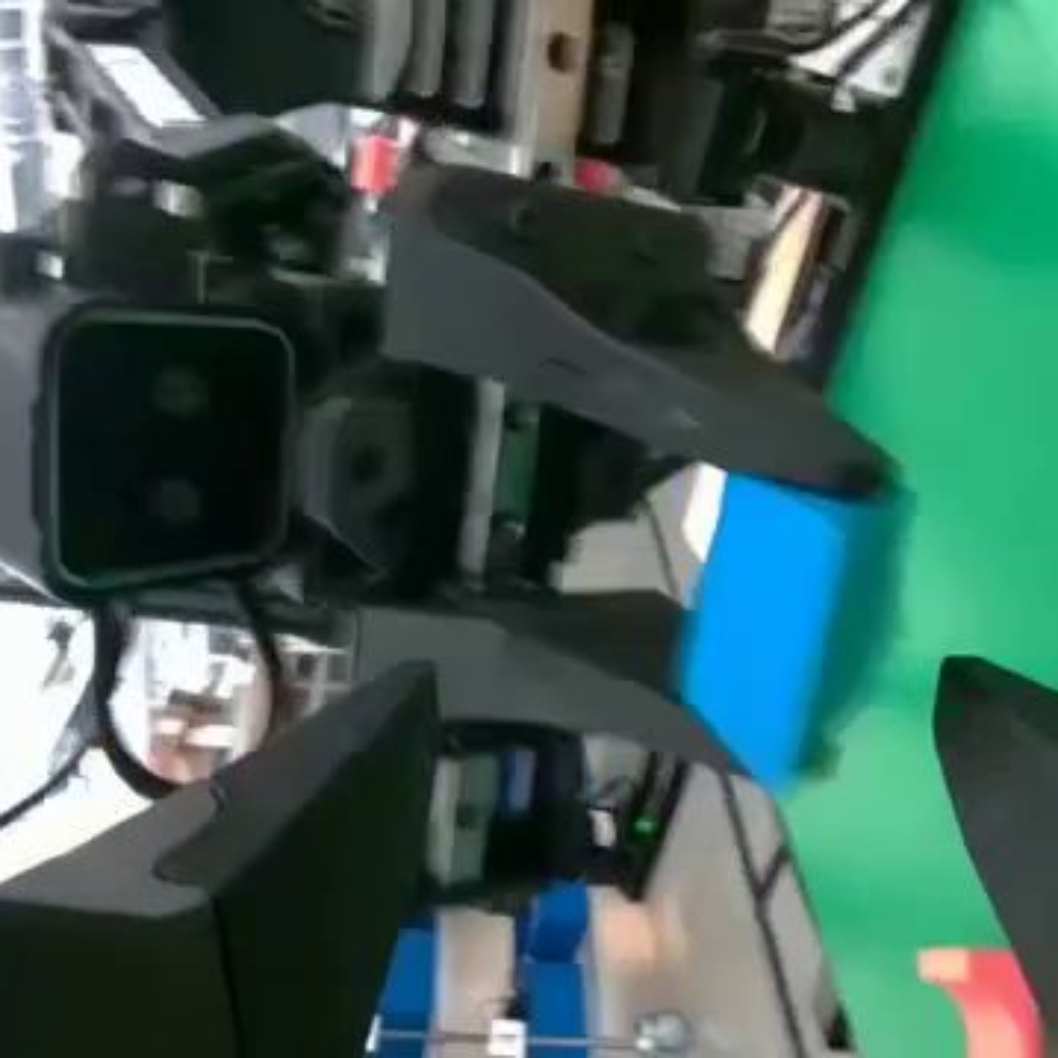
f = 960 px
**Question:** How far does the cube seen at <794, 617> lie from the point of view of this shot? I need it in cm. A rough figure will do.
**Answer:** 10 centimetres.

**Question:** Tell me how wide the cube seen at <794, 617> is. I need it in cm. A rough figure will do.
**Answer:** 2 centimetres.

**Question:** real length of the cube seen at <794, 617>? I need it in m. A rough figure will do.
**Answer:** 0.03 metres.

